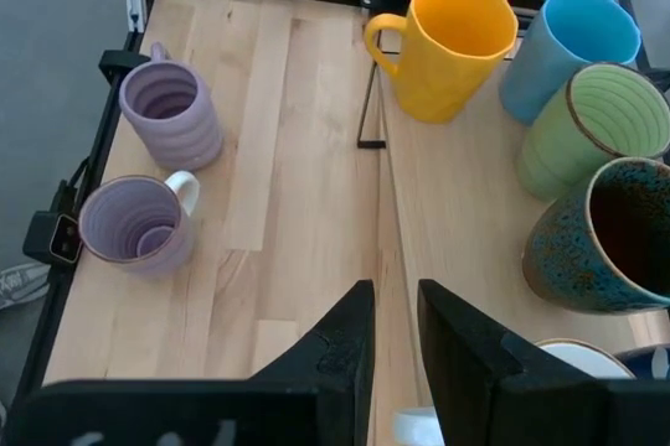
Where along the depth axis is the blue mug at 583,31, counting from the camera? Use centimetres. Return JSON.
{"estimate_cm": 35.8}
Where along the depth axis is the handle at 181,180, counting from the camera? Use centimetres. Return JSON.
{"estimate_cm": 39.7}
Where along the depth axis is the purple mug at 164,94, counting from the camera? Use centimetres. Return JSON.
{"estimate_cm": 44.6}
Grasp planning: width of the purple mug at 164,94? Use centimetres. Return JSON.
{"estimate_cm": 8.5}
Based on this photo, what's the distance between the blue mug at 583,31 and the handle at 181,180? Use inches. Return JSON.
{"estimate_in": 15.9}
